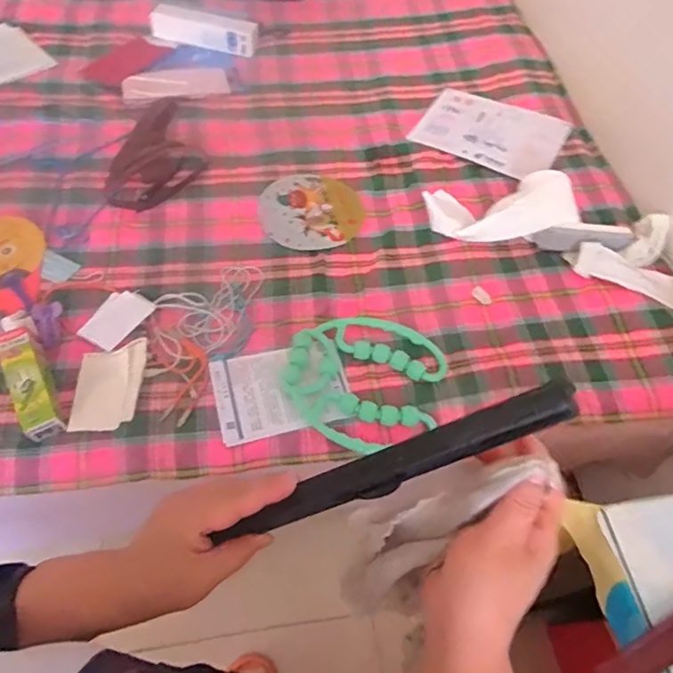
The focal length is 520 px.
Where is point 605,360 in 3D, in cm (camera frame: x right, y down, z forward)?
(46.3, 4.2, 90.0)

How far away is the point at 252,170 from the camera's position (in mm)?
1124

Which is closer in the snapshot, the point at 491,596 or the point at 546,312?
the point at 491,596

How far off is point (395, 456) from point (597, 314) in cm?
75.4

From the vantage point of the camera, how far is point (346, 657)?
113.8cm

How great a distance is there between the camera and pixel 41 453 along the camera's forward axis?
2.529 ft

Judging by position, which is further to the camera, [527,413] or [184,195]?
[184,195]

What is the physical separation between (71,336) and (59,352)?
0.03m

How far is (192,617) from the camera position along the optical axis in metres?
1.18

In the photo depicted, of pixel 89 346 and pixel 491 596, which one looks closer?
pixel 491 596

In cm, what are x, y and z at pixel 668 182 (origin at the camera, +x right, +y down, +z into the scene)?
(82.5, -38.2, 130.1)

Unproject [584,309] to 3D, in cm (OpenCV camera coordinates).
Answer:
(45.3, -5.0, 95.7)

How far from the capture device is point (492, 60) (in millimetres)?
1332

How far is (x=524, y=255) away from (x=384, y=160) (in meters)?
0.38

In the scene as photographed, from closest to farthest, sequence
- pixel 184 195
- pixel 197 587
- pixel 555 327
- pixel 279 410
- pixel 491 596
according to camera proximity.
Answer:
pixel 491 596 < pixel 197 587 < pixel 279 410 < pixel 555 327 < pixel 184 195

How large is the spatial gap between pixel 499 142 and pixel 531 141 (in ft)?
0.23

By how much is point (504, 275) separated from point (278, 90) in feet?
2.40

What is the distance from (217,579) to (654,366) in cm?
82.0

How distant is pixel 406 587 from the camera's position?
1.361 feet

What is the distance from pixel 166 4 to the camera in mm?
1371

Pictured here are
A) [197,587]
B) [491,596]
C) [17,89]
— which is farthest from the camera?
[17,89]

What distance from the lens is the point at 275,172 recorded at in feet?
3.65

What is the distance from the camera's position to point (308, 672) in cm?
113.6
